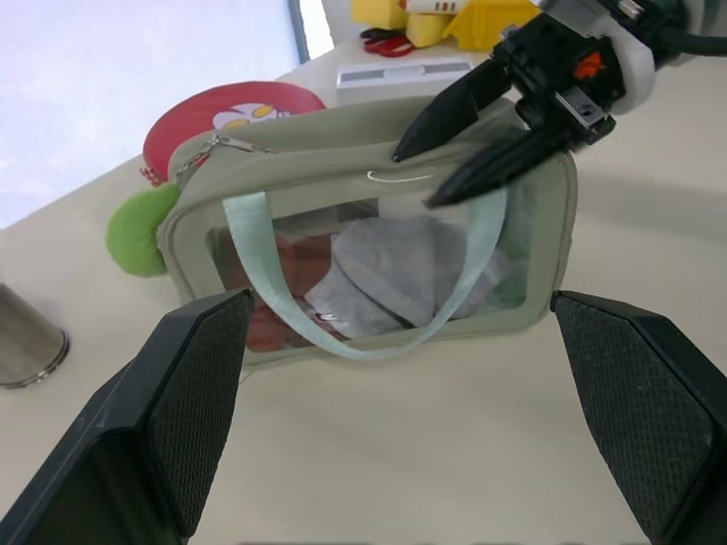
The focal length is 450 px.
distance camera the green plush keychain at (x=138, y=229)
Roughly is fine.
Its depth is about 24 centimeters.
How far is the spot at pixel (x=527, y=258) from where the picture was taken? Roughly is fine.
It's 29 centimeters away.
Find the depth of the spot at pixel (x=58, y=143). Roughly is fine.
Roughly 71 centimeters.
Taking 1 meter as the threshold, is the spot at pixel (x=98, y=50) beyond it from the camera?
No.
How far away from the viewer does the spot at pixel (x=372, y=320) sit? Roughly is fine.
31 centimeters.
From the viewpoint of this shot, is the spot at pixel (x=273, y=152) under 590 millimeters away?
Yes.
